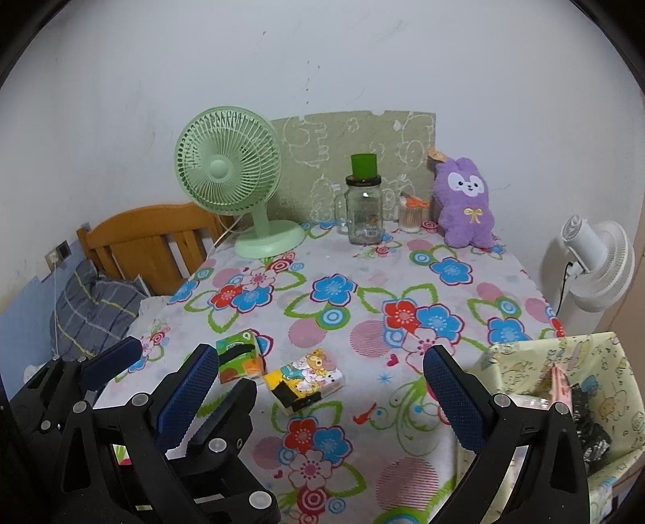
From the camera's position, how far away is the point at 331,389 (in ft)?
0.788

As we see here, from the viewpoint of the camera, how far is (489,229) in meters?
0.436

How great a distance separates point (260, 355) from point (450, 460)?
24.4cm

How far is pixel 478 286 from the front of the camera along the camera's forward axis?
1.170ft

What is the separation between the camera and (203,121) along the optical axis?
0.330 metres

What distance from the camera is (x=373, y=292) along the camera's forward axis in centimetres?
38.2

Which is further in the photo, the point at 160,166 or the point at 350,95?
the point at 160,166

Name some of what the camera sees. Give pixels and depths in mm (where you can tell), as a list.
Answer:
- purple plush rabbit [468,204]: 434 mm
- pale yellow fabric bin [610,383]

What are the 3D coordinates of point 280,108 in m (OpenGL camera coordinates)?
(-0.095, 0.401, -0.492)

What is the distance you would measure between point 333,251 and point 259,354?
28.0 centimetres

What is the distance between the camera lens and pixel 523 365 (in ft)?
0.499

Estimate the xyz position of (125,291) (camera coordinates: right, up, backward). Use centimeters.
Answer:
(-75.0, -6.0, -73.7)

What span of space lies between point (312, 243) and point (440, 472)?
48.4cm

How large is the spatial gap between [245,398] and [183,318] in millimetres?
355

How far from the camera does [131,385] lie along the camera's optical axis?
257 mm

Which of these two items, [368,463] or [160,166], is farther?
[160,166]

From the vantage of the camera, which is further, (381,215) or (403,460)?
(381,215)

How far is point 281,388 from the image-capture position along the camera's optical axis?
0.768ft
